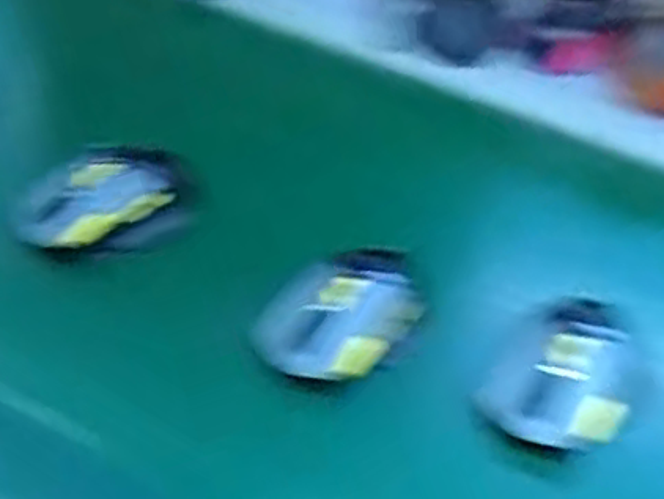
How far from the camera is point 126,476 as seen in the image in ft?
1.642

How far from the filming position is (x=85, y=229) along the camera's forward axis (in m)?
0.556

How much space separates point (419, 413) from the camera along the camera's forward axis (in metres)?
0.525

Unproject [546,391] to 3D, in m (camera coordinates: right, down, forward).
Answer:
(0.118, 0.080, 0.539)

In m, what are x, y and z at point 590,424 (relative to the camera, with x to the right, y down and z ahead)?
(0.137, 0.094, 0.518)

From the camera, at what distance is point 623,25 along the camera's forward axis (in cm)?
73.8

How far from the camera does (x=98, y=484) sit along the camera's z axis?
496 millimetres

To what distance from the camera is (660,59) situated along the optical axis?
2.330 ft

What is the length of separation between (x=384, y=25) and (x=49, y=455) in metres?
0.476

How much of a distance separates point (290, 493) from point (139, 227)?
0.193 m

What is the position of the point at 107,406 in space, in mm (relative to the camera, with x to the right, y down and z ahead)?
(-128, 90, 525)

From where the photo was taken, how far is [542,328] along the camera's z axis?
1.830ft

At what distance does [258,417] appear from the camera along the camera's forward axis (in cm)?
52.1

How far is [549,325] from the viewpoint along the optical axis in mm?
555

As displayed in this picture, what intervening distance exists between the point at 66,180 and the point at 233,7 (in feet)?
0.843
